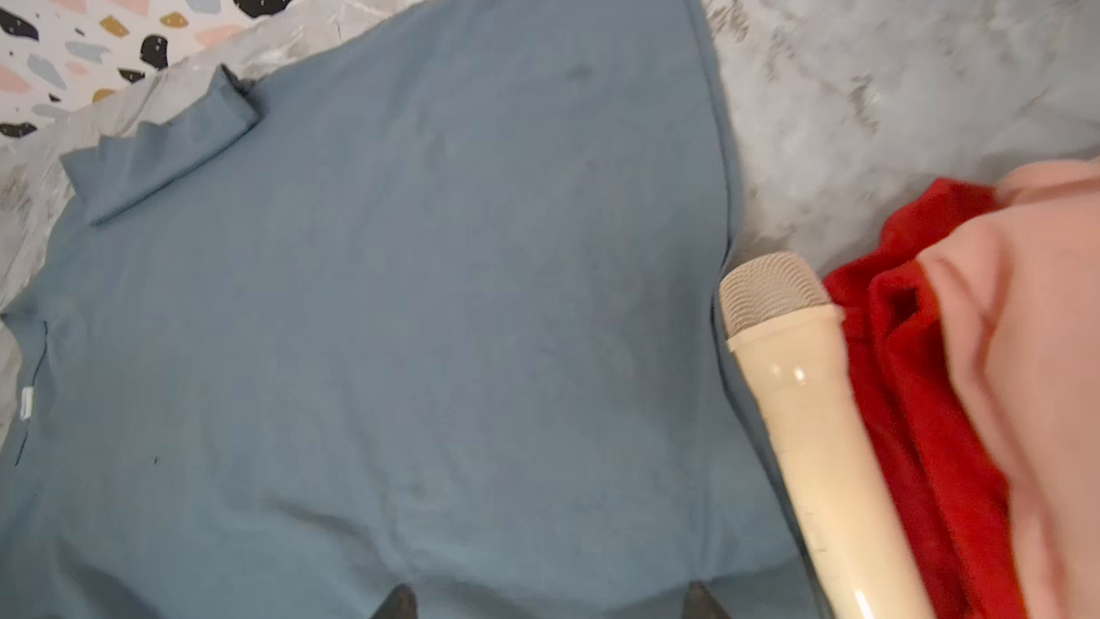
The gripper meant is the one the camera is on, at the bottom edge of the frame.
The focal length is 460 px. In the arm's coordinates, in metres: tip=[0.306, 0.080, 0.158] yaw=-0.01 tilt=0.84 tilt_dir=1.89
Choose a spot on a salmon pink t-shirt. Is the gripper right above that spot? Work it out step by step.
Salmon pink t-shirt: pixel (1092, 366)
Going straight down, the gripper lands at: (645, 548)
Offset right in the image ≈ 0.150 m
Offset up in the image ≈ 0.057 m
Image right, in the arm's axes = (cos(yaw), sin(yaw)) = (cos(-0.01), sin(-0.01)) = (1.000, -0.010)
Image up, in the arm's axes = (-sin(yaw), cos(yaw)) = (0.010, 1.000)
Move = offset right × image right + offset up × image up = 0.150 × (1.000, -0.010) + 0.057 × (0.010, 1.000) = (0.151, 0.056) m
Target = tip + move = (0.306, 0.080) + (0.151, 0.056) = (0.457, 0.136) m
Length of the move = √(0.151² + 0.056²) = 0.161 m
Lined up (within 0.02 m)? 0.161 ≥ 0.02, so no
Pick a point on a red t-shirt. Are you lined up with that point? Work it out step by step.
Red t-shirt: pixel (916, 397)
Going straight down, the gripper lands at: (645, 548)
Offset right in the image ≈ 0.111 m
Offset up in the image ≈ 0.055 m
Image right, in the arm's axes = (cos(yaw), sin(yaw)) = (cos(-0.01), sin(-0.01)) = (1.000, -0.010)
Image up, in the arm's axes = (-sin(yaw), cos(yaw)) = (0.010, 1.000)
Move = offset right × image right + offset up × image up = 0.111 × (1.000, -0.010) + 0.055 × (0.010, 1.000) = (0.112, 0.054) m
Target = tip + move = (0.306, 0.080) + (0.112, 0.054) = (0.418, 0.134) m
Length of the move = √(0.112² + 0.054²) = 0.124 m
Lined up (within 0.02 m)? 0.124 ≥ 0.02, so no
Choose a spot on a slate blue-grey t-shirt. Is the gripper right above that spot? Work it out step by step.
Slate blue-grey t-shirt: pixel (367, 332)
Going straight down, the gripper lands at: (645, 548)
Offset right in the image ≈ -0.176 m
Offset up in the image ≈ 0.123 m
Image right, in the arm's axes = (cos(yaw), sin(yaw)) = (cos(-0.01), sin(-0.01)) = (1.000, -0.010)
Image up, in the arm's axes = (-sin(yaw), cos(yaw)) = (0.010, 1.000)
Move = offset right × image right + offset up × image up = -0.176 × (1.000, -0.010) + 0.123 × (0.010, 1.000) = (-0.175, 0.125) m
Target = tip + move = (0.306, 0.080) + (-0.175, 0.125) = (0.131, 0.205) m
Length of the move = √((-0.175)² + 0.125²) = 0.215 m
Lined up (within 0.02 m)? 0.215 ≥ 0.02, so no
